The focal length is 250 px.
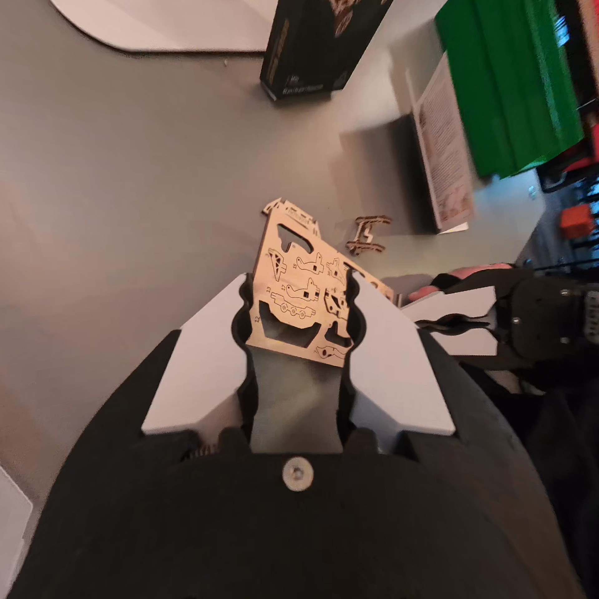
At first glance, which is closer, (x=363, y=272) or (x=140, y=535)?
(x=140, y=535)

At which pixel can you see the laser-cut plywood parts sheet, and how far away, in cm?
(302, 291), 17.8 cm

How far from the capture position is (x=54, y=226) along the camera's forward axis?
0.421 feet

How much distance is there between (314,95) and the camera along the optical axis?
241 mm

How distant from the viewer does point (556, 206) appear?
365.1cm

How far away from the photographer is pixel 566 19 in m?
1.122

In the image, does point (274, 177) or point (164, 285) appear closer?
point (164, 285)

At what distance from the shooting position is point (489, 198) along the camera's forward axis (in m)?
0.459

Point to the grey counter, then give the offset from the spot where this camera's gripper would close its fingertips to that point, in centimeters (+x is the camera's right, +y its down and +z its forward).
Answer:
[130, 195], offset (-10.0, -4.6, -0.4)

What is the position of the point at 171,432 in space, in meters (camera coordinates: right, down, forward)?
(-0.031, 0.032, 0.060)

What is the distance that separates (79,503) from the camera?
49 millimetres

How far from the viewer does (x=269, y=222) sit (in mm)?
167

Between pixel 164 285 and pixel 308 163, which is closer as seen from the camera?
pixel 164 285

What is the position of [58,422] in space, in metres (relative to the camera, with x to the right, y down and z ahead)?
(-0.116, 0.060, 0.121)

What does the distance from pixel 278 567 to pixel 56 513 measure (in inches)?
1.71

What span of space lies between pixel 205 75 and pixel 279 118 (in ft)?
0.200

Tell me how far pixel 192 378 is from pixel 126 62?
0.663 feet

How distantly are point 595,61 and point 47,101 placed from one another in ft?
6.366

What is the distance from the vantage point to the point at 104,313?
135 mm
